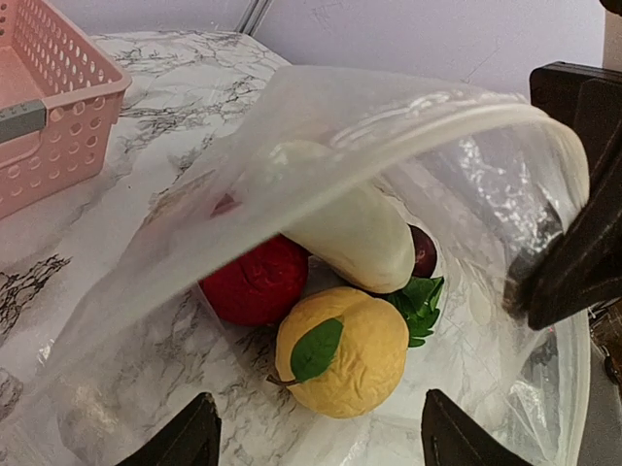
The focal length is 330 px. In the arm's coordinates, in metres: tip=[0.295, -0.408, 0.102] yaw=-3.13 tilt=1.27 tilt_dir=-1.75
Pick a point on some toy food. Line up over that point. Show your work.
Toy food: pixel (342, 340)
Where the gripper would land: (232, 444)
Offset right in the picture ≈ 0.027 m
Offset up in the picture ≈ 0.044 m
Picture right, in the arm's axes = (cos(yaw), sin(yaw)) = (cos(-3.13), sin(-3.13)) = (-1.000, -0.012)
Picture up, in the arm's axes = (-sin(yaw), cos(yaw)) = (0.012, -1.000)
Move = offset right × picture right + offset up × picture up = 0.027 × (-1.000, -0.012) + 0.044 × (0.012, -1.000) = (-0.026, -0.044) m
New position = tip + move = (0.295, -0.408) + (-0.026, -0.044) = (0.269, -0.452) m
Distance to move = √((-0.026)² + (-0.044)²) = 0.051 m
Lined up before moving (within 0.02 m)? 0.051 ≥ 0.02, so no
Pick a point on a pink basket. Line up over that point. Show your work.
Pink basket: pixel (63, 87)
Where the gripper would land: (232, 444)
Offset right in the picture ≈ -0.213 m
Offset up in the picture ≈ 0.203 m
Picture right, in the arm's axes = (cos(yaw), sin(yaw)) = (cos(-3.13), sin(-3.13)) = (-1.000, -0.012)
Picture up, in the arm's axes = (-sin(yaw), cos(yaw)) = (0.012, -1.000)
Move = offset right × picture right + offset up × picture up = -0.213 × (-1.000, -0.012) + 0.203 × (0.012, -1.000) = (0.215, -0.200) m
New position = tip + move = (0.295, -0.408) + (0.215, -0.200) = (0.510, -0.608) m
Distance to move = √(0.215² + (-0.200)²) = 0.294 m
Lined up before moving (within 0.02 m)? 0.294 ≥ 0.02, so no
